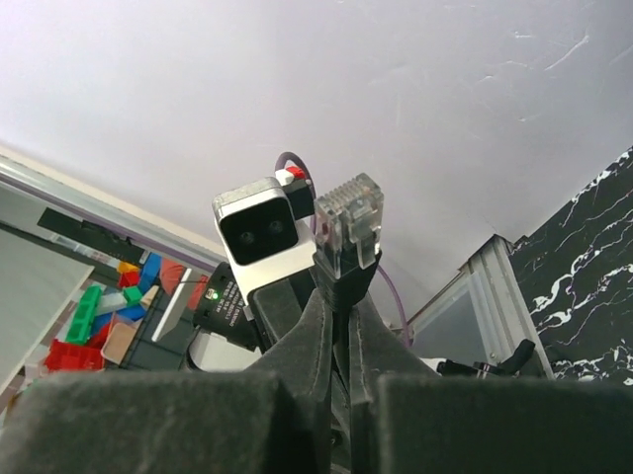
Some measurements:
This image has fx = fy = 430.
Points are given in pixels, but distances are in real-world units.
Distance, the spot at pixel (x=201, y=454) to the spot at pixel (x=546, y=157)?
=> 68.8 centimetres
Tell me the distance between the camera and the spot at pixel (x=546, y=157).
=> 60.8 centimetres
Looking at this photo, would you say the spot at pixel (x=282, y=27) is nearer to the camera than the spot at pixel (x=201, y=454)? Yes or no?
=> No
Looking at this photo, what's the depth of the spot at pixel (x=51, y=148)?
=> 69.3 centimetres
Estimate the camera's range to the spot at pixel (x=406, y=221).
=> 71.1 centimetres
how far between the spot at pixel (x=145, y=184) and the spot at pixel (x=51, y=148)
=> 14.5 centimetres
